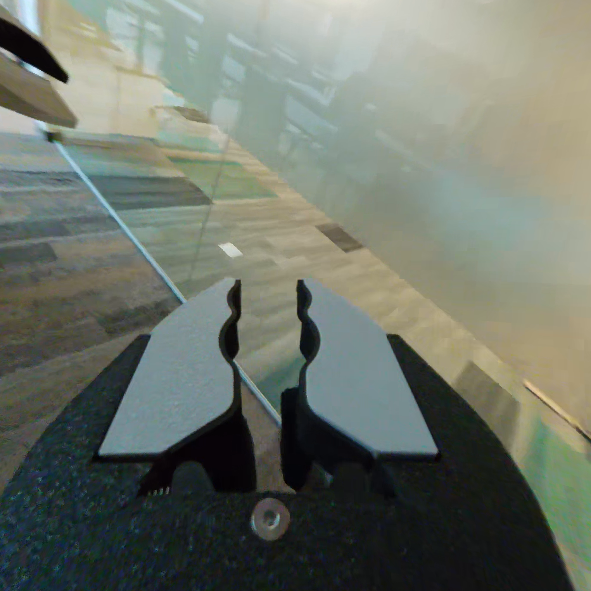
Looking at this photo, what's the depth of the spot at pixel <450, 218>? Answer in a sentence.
From where the picture was taken, the spot at pixel <450, 218> is about 807 millimetres away.

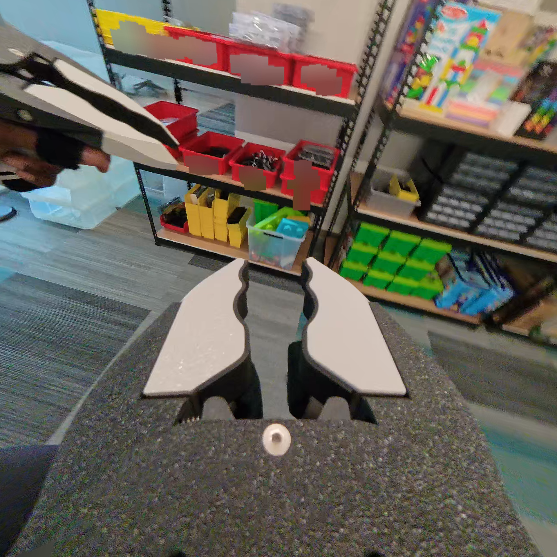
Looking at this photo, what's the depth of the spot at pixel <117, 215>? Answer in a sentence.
From where the picture was taken, the spot at pixel <117, 215> is about 2037 millimetres away.

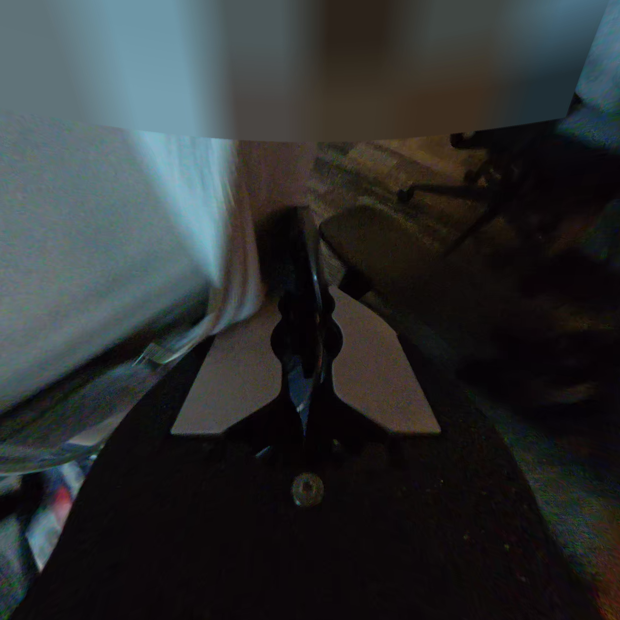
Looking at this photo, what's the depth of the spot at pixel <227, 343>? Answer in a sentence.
From where the picture was taken, the spot at pixel <227, 343> is about 90 millimetres away.

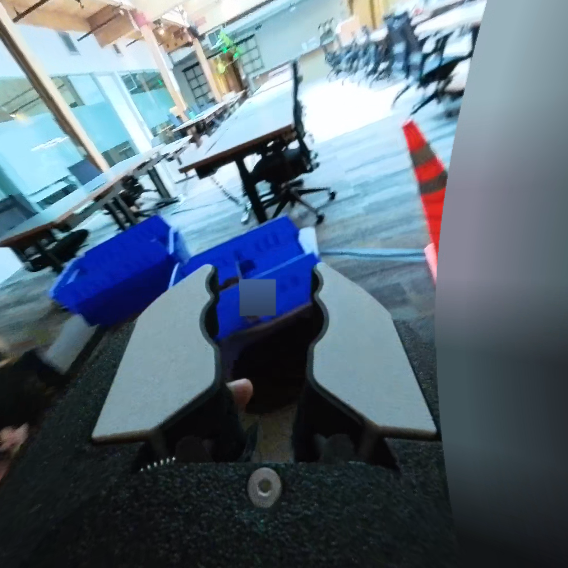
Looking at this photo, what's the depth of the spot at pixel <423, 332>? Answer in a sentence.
From where the picture was taken, the spot at pixel <423, 332> is about 1236 millimetres away.

